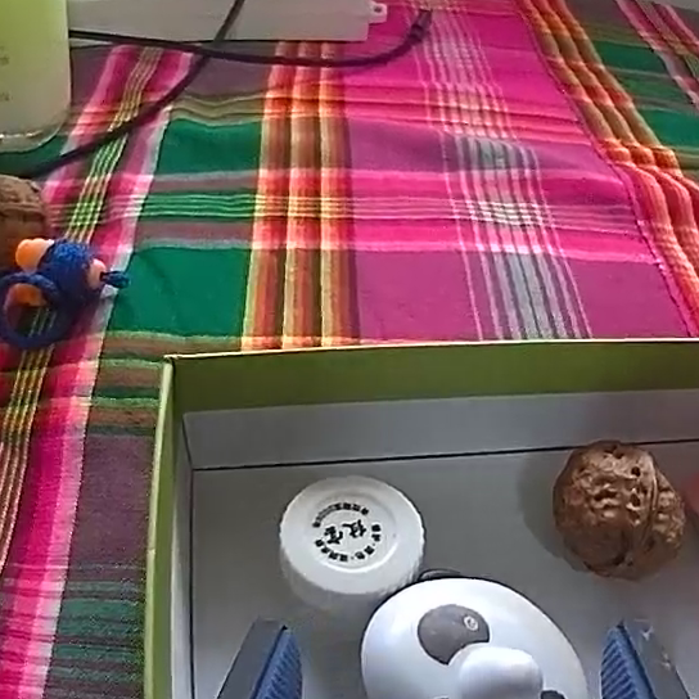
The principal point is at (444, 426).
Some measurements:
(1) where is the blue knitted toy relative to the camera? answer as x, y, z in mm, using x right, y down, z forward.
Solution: (-100, -38, 179)
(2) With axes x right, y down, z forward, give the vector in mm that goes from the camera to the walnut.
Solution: (33, 17, 150)
